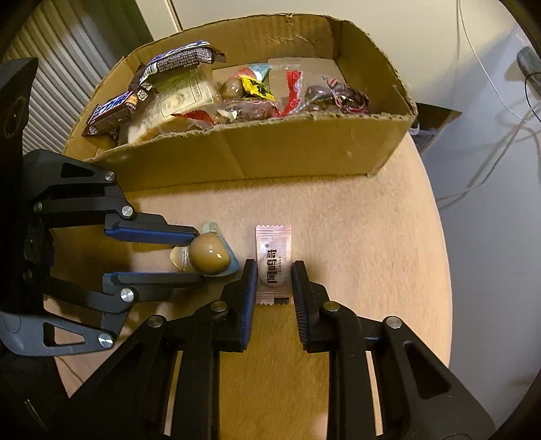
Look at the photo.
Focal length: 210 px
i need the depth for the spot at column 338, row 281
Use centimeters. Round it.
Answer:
12
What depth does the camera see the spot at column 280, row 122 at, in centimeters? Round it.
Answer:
8
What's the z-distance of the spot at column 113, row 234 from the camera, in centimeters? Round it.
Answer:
9
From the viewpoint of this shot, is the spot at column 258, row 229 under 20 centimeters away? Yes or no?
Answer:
yes
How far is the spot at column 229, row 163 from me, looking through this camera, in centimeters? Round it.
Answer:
12
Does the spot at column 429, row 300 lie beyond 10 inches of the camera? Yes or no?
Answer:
no
